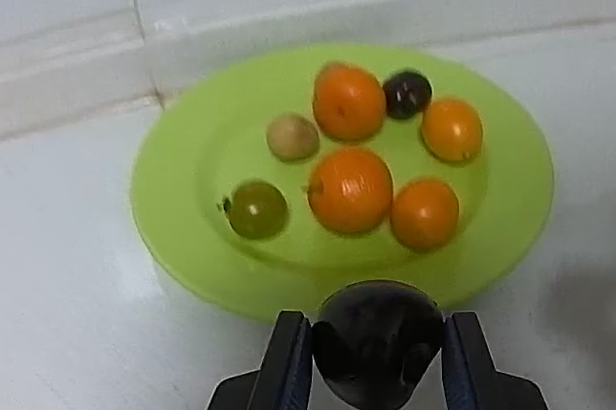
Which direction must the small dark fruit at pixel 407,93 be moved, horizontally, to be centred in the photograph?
left
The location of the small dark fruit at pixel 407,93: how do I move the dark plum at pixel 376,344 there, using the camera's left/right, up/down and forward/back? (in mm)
right by 18; up by 81; forward by 220
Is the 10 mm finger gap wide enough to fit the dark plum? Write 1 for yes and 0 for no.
0
